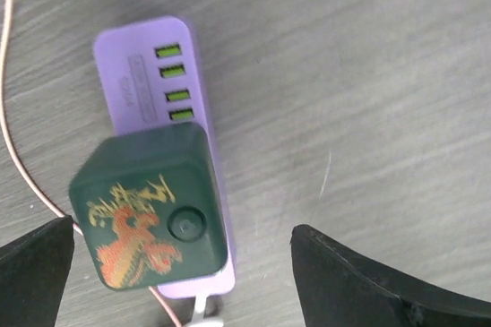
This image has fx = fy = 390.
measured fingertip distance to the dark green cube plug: 0.8 inches
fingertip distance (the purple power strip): 3.5 inches
